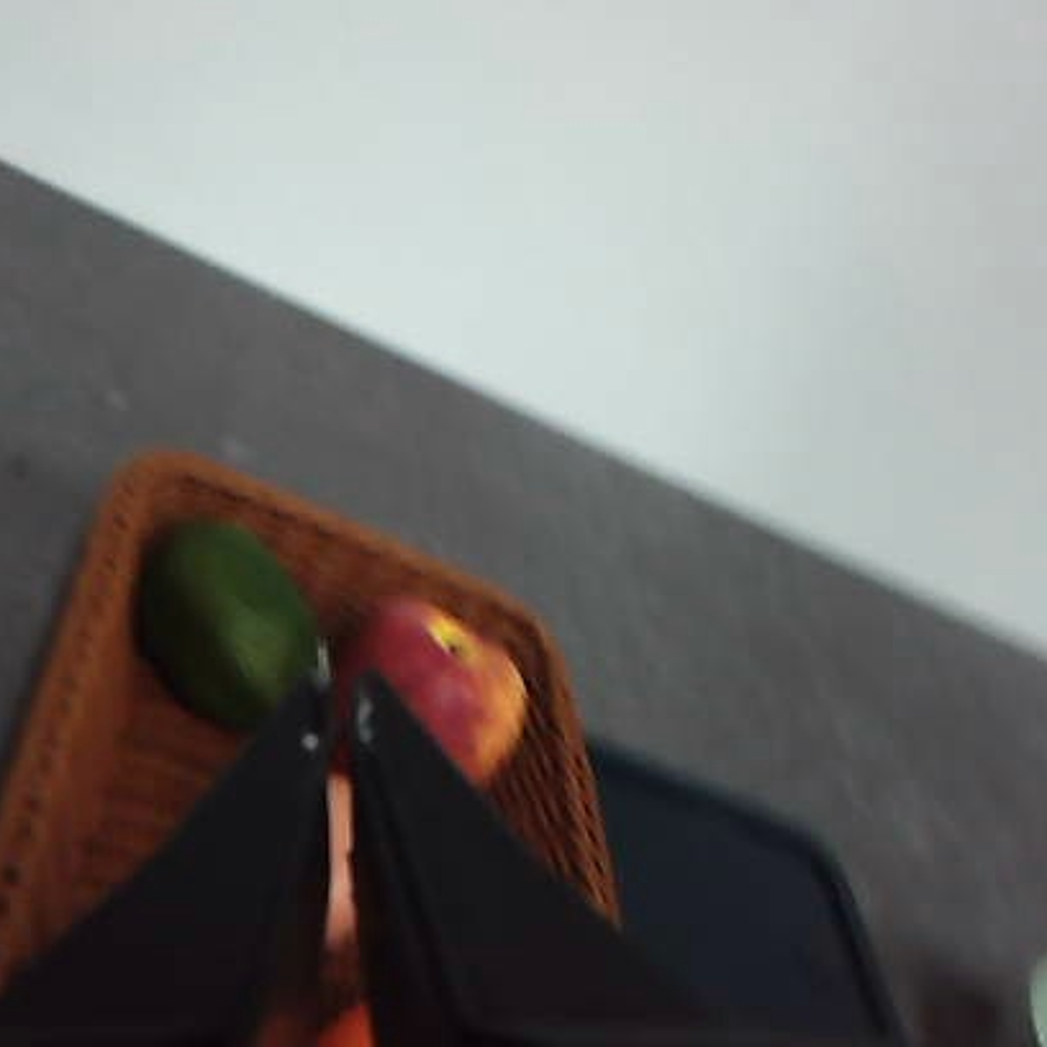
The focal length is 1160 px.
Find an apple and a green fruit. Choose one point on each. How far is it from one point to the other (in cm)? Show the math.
Apple: at (458, 681), depth ≈ 39.7 cm
Green fruit: at (229, 629), depth ≈ 40.2 cm
Difference in the image plane ≈ 8.0 cm
Depth difference = 40.2 − 39.7 = 0.5 cm
Distance = √(difference in the image plane² + depth difference²) = √(8.0² + 0.5²) = 8.0 cm
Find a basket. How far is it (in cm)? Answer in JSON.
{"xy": [109, 763], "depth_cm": 38.3}
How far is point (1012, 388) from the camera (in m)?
0.796
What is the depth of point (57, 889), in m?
0.317
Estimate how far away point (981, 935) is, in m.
0.585
